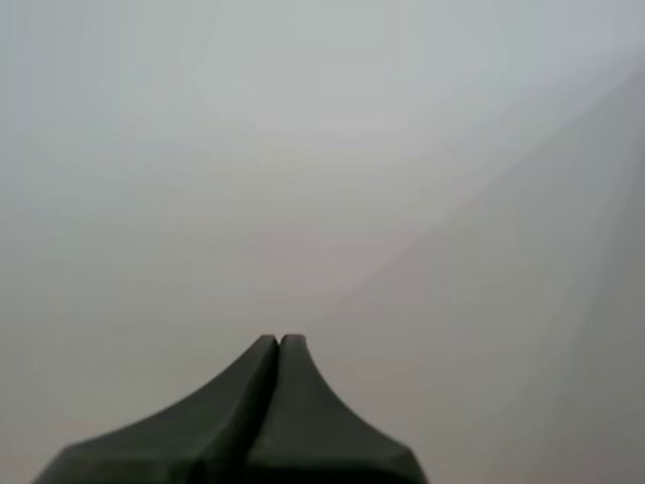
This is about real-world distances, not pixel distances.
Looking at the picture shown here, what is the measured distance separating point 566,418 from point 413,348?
21.5 centimetres

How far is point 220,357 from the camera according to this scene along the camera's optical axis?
511 mm

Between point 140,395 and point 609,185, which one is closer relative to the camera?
point 609,185

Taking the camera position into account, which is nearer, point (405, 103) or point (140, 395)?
point (405, 103)

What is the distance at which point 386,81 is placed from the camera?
19.02 inches

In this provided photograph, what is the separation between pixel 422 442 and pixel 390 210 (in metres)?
0.303

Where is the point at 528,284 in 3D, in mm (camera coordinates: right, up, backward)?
(255, -49, -486)

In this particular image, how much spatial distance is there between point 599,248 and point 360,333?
316 mm

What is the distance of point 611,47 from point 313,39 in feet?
1.200

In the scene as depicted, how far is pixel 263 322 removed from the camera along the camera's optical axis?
50.5 centimetres

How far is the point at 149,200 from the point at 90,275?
130 millimetres

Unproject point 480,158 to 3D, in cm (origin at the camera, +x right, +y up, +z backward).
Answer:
(19.2, 10.8, -48.2)

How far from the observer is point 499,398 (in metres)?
0.495

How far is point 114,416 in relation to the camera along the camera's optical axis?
523 millimetres

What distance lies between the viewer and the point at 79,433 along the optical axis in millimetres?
527

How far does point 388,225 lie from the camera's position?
49.0cm

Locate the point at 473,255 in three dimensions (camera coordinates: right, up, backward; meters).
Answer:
(0.185, -0.012, -0.487)

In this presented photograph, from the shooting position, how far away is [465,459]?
500mm

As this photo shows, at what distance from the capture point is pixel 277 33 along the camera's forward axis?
0.487 m

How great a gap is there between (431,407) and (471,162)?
1.034 ft
